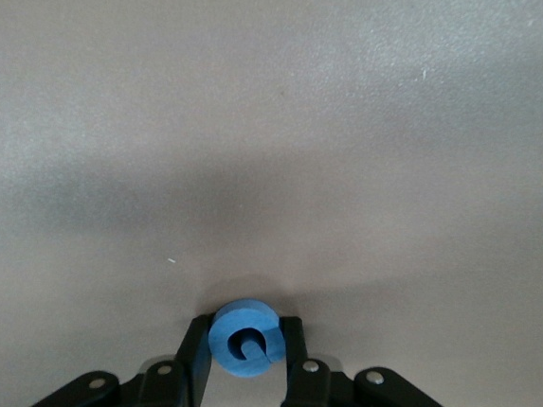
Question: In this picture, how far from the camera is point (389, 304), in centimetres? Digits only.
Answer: 15.3

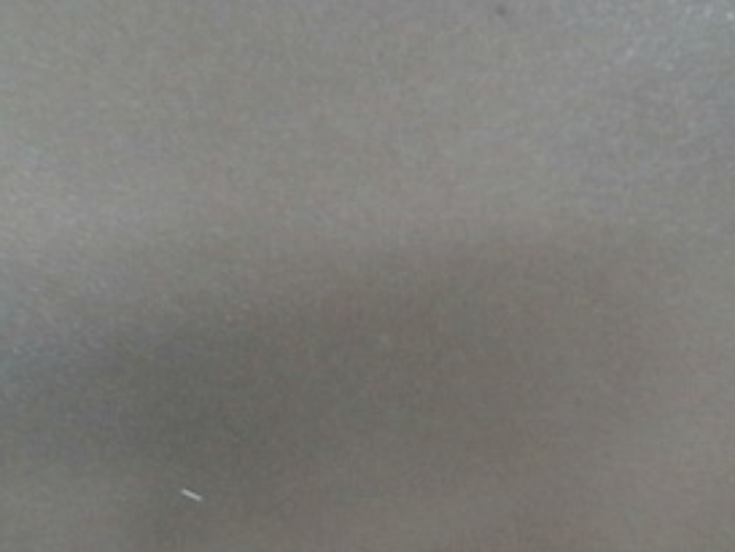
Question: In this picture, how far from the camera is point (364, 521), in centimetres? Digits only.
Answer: 15.0

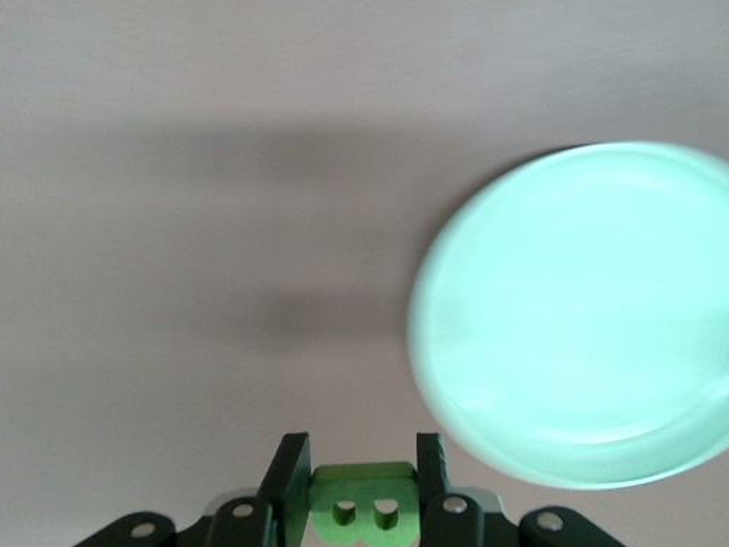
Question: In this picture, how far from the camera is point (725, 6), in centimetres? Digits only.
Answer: 24.4

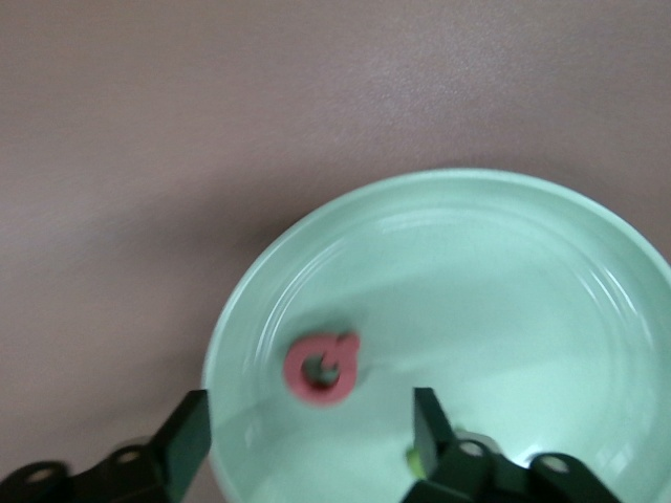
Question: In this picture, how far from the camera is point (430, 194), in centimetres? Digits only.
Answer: 15.5

